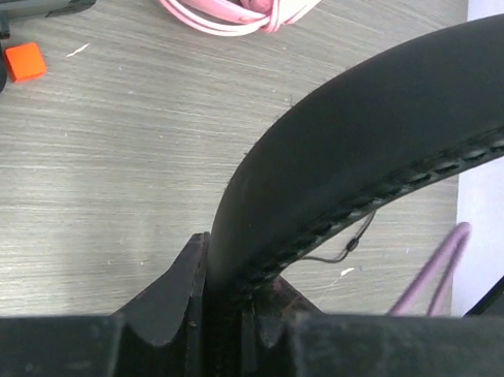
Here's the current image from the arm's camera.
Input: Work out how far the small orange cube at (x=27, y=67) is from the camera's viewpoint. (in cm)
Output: 36.9 cm.
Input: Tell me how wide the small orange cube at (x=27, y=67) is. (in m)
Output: 0.028 m.
